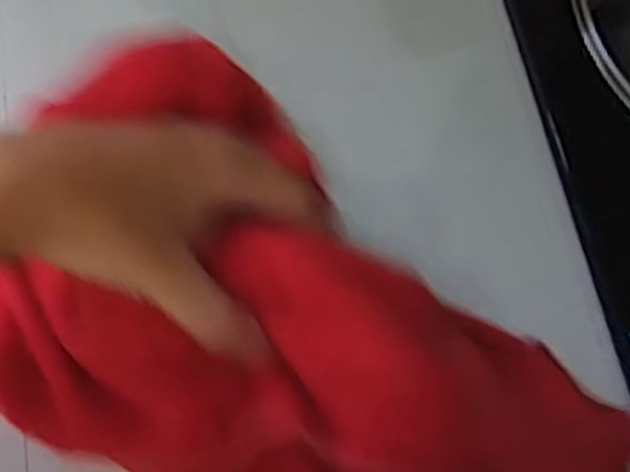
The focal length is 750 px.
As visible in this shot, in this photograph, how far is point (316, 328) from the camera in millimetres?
282

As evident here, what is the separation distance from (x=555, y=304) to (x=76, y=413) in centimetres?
23.0

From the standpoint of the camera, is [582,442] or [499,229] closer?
[582,442]

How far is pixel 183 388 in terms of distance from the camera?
11.27 inches

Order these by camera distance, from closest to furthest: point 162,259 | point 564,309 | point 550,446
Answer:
point 162,259
point 550,446
point 564,309

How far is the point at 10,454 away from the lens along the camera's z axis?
0.293 metres

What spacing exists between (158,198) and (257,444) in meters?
0.106

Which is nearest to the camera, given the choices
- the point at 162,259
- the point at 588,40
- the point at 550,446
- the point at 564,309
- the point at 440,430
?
the point at 162,259

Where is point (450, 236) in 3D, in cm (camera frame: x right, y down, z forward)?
(6.1, 0.2, 38.7)

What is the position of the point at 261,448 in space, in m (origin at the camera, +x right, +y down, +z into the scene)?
(-0.022, 0.084, 0.292)

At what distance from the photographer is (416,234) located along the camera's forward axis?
1.268 ft

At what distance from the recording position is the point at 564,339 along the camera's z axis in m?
0.376

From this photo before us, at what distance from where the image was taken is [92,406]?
28.2 centimetres

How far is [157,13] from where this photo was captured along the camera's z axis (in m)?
0.392

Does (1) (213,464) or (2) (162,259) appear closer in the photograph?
(2) (162,259)

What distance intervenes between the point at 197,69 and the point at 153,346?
0.129 metres

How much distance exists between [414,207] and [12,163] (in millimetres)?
215

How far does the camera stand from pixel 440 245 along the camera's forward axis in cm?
38.6

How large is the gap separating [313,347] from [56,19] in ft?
0.739

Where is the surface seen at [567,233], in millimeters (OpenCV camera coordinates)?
(117, 0, 402)

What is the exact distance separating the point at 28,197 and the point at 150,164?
45mm

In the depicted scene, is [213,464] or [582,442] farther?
[582,442]

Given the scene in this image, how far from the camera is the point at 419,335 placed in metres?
0.287
